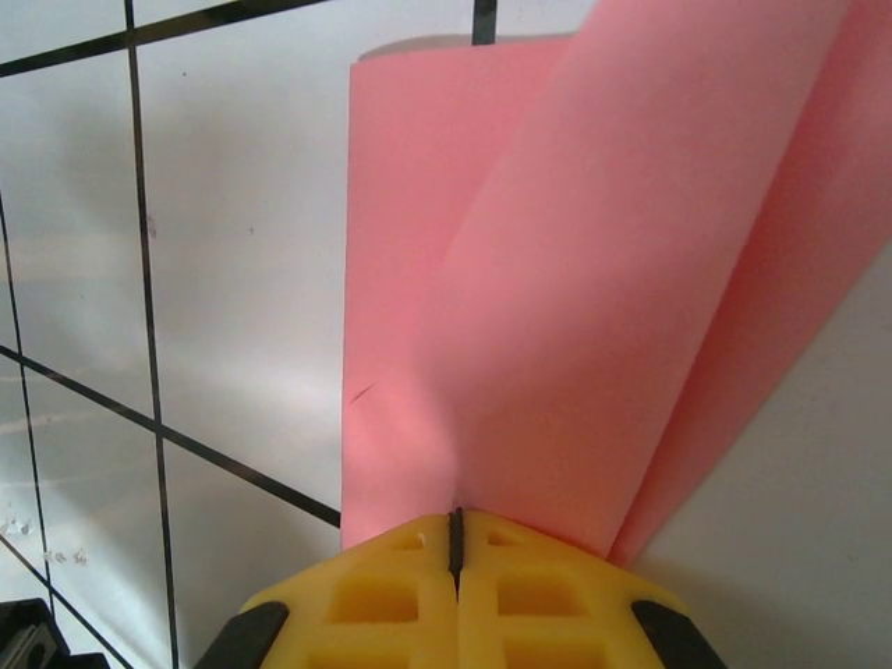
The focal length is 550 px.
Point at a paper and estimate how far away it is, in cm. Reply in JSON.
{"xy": [559, 195], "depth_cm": 7.5}
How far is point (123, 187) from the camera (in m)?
0.14
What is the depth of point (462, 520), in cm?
8.5
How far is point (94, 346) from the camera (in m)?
0.17
